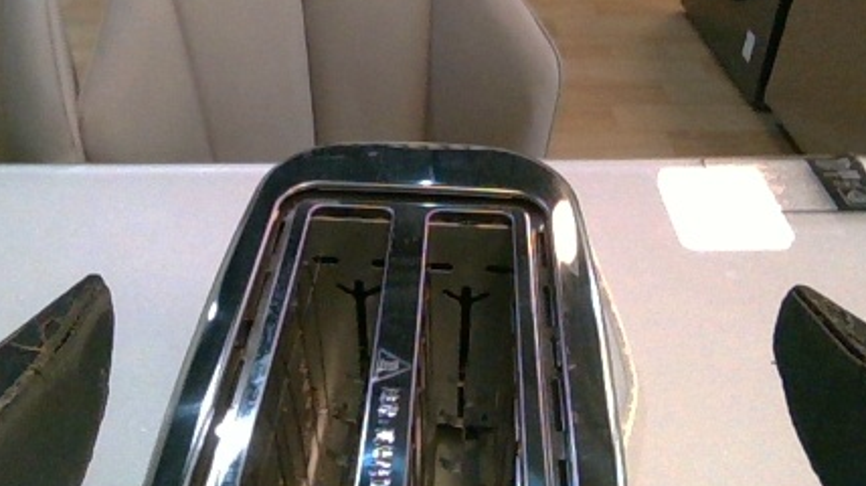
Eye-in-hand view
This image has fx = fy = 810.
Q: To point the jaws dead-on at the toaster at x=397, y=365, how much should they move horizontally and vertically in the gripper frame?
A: Left by 0.1 cm, down by 14.1 cm.
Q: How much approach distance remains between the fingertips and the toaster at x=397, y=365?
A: Roughly 12.5 cm.
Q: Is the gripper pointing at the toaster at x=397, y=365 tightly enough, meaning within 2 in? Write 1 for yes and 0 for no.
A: 0
